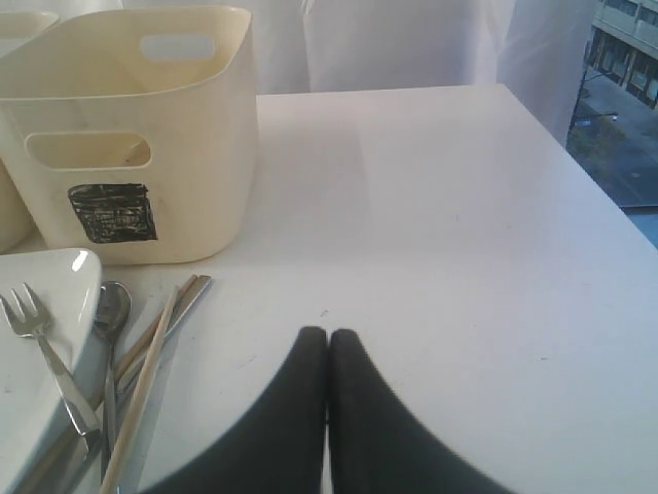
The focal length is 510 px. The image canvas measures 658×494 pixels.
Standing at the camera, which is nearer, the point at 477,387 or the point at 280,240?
the point at 477,387

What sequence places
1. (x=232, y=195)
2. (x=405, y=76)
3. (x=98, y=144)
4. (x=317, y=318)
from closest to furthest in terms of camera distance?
(x=317, y=318) < (x=232, y=195) < (x=98, y=144) < (x=405, y=76)

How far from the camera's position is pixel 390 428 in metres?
0.076

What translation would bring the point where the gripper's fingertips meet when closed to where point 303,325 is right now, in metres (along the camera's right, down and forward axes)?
(-0.015, 0.033, 0.212)

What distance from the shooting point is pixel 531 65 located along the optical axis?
713mm

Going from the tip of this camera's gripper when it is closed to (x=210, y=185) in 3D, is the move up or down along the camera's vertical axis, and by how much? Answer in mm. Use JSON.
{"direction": "up", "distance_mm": 61}

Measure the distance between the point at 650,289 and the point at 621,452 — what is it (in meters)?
0.135

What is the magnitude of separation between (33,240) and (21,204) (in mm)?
32

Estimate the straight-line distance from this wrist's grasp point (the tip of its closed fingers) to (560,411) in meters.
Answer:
0.209

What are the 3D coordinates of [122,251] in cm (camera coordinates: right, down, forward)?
(-15.3, 1.9, 37.9)

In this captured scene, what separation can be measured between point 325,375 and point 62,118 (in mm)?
282

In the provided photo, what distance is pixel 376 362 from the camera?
305 mm

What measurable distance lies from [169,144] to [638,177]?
1.858 metres

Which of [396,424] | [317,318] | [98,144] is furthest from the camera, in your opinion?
[98,144]

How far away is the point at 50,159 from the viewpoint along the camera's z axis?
0.347m

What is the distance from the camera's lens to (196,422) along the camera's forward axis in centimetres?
27.9

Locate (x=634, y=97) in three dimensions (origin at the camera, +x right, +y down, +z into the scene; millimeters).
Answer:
(1402, -590, 2339)

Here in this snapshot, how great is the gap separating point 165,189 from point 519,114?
0.424m

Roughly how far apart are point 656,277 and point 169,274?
13.62 inches

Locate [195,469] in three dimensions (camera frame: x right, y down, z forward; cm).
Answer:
(-1.6, 3.0, 6.3)

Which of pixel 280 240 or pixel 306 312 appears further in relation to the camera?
pixel 280 240

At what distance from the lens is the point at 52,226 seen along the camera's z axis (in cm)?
36.9

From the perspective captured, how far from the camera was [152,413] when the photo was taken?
0.286 m

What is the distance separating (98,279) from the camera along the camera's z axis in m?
0.342

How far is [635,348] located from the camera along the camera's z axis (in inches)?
12.01

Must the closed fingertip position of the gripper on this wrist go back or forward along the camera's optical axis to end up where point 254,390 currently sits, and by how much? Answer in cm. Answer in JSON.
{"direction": "forward", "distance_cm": 17.4}

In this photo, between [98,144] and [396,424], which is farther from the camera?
[98,144]
